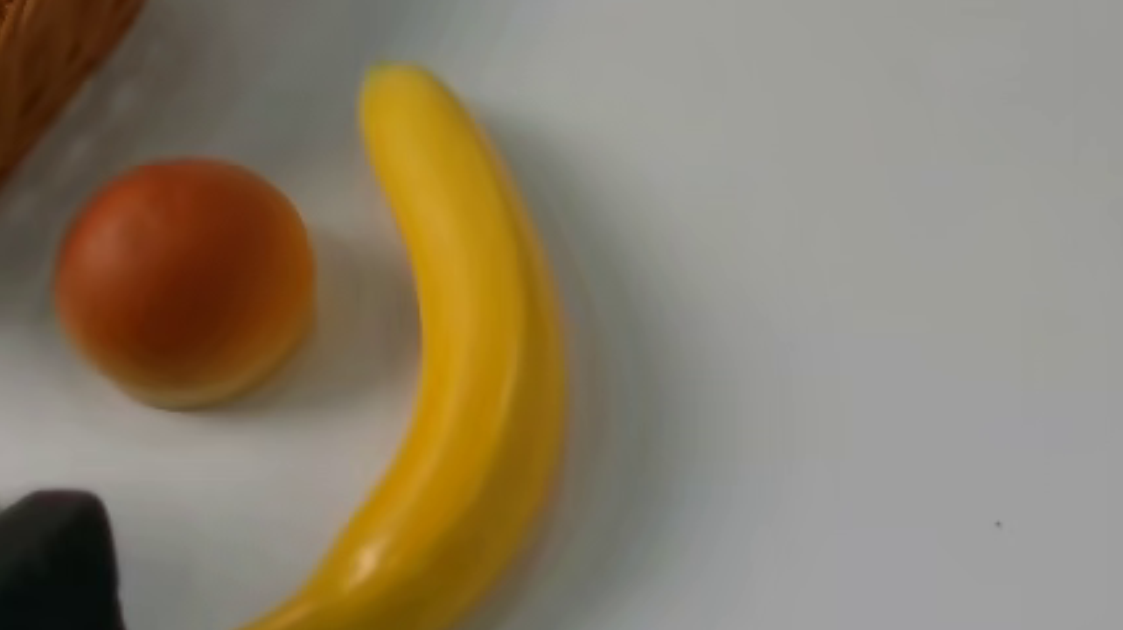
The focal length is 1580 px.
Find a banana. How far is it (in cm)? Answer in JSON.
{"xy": [452, 389], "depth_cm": 38.5}
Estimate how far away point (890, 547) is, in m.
0.40
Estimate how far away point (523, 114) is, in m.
0.50
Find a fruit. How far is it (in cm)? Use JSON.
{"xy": [190, 284], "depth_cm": 40.3}
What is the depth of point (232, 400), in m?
0.43
